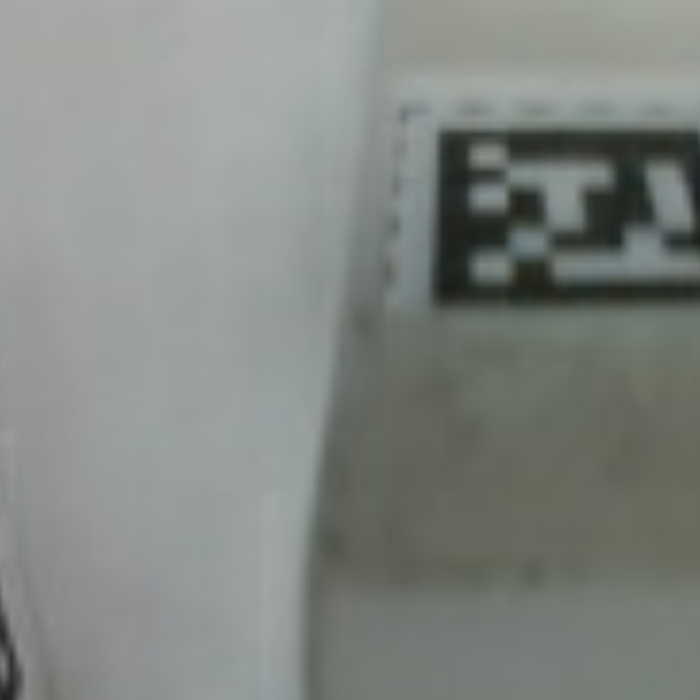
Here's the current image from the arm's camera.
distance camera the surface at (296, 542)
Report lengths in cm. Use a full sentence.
The distance between the lens and the surface at (296, 542) is 16.3 centimetres.
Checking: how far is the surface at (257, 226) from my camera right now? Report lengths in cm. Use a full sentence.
From the lens, the surface at (257, 226) is about 15.4 centimetres away.
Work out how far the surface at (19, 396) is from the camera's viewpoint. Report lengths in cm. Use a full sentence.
Measured from the camera, the surface at (19, 396) is 16.0 centimetres away.
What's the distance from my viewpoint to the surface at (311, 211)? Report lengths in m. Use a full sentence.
The distance between the lens and the surface at (311, 211) is 0.153 metres.
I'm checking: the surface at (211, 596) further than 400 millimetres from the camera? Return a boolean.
False
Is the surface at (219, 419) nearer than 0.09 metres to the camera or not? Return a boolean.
False
